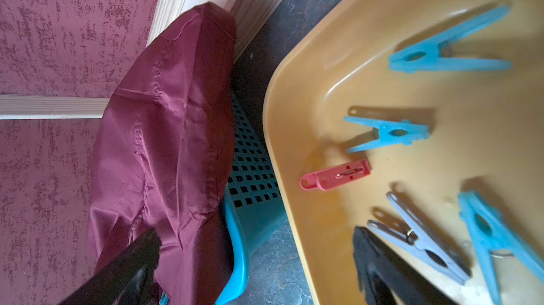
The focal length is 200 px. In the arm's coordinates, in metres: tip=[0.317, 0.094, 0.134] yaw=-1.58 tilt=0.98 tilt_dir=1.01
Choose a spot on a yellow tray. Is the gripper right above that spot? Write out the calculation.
Yellow tray: at (327, 45)
Where the gripper would land: (365, 190)
Gap right in the picture: about -0.007 m
Gap up in the picture: about 0.103 m
Picture right, in the arm's axes = (cos(yaw), sin(yaw)) = (cos(-1.58), sin(-1.58)) = (-0.009, -1.000)
Picture up, in the arm's axes = (-sin(yaw), cos(yaw)) = (1.000, -0.009)
Move = gap right * picture right + gap up * picture up = -0.007 * (-0.009, -1.000) + 0.103 * (1.000, -0.009) = (0.103, 0.006) m
Target = tip + move = (0.317, 0.094) + (0.103, 0.006) = (0.420, 0.100) m
Distance to move = sqrt(0.103^2 + 0.006^2) = 0.103 m
Lined up (within 0.02 m)? 0.103 >= 0.02, so no
